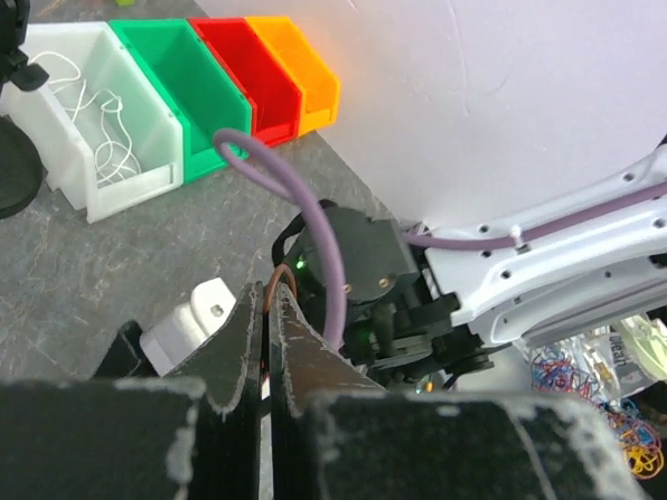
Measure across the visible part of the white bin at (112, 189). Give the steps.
Real size ≈ 13.0 cm
Edge pixels: (39, 153), (145, 76)
Size in the image = √((145 - 39)² + (153 - 76)²) = 131 px
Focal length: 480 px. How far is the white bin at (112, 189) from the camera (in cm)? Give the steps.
Distance from the camera = focal length · real size / size in the image = 480 · 13.0 / 131 = 47.6 cm
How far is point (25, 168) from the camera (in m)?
0.435
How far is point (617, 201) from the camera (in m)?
0.304
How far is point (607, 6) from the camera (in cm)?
60.4
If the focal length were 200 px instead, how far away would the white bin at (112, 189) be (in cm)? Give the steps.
Distance from the camera = focal length · real size / size in the image = 200 · 13.0 / 131 = 19.8 cm
